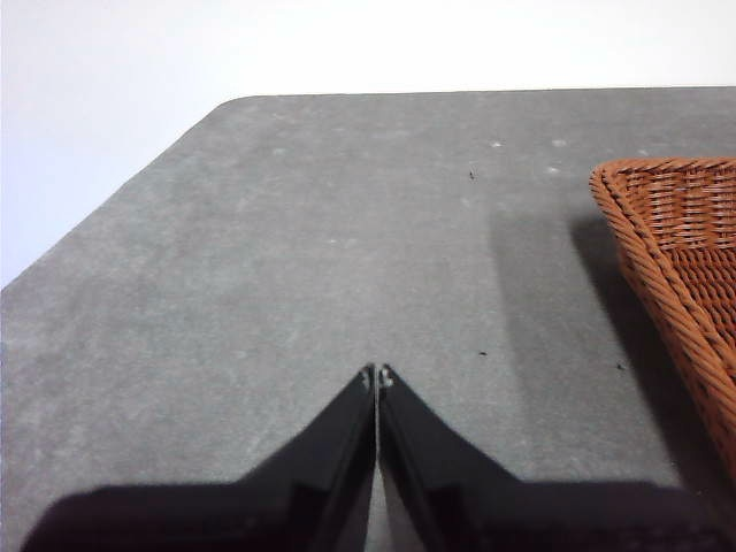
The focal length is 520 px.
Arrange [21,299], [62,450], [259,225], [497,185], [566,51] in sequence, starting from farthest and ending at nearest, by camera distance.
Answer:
[566,51]
[497,185]
[259,225]
[21,299]
[62,450]

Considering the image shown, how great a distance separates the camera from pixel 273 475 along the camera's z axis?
0.262ft

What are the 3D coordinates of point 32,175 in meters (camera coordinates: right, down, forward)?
(-0.528, -0.156, 0.806)

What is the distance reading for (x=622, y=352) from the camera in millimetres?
295

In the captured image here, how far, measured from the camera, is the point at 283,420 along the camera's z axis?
10.52 inches

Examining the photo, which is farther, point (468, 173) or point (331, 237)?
point (468, 173)

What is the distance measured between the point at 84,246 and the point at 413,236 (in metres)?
0.265

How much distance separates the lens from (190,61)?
2.378ft

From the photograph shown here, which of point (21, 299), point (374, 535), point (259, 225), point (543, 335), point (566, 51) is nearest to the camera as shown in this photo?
point (374, 535)

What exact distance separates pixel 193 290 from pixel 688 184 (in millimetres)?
345

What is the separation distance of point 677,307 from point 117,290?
0.344m

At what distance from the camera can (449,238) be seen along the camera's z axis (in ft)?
1.334

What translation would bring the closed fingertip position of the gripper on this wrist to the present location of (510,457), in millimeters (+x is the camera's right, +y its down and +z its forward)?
(62, 57, 111)

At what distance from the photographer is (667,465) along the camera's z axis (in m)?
0.236

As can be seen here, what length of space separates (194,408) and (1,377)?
12.5 cm

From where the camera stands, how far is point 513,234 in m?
0.406

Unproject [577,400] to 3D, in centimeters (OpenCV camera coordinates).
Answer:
(10.3, 6.4, 26.8)

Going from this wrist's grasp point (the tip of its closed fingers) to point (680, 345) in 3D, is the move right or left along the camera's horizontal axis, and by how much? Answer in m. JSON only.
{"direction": "right", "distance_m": 0.130}

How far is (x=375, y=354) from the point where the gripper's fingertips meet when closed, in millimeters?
172

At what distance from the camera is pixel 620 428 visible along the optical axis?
25.4 cm

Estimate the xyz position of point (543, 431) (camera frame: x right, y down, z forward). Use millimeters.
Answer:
(81, 75, 254)

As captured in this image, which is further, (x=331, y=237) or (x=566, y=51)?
(x=566, y=51)

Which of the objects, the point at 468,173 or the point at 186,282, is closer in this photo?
the point at 186,282

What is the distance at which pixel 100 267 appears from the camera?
1.296ft

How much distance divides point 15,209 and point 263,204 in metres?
0.579

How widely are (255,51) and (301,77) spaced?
0.069 m

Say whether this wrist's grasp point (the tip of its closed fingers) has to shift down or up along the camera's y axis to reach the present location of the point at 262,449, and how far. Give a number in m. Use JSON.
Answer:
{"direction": "down", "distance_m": 0.057}
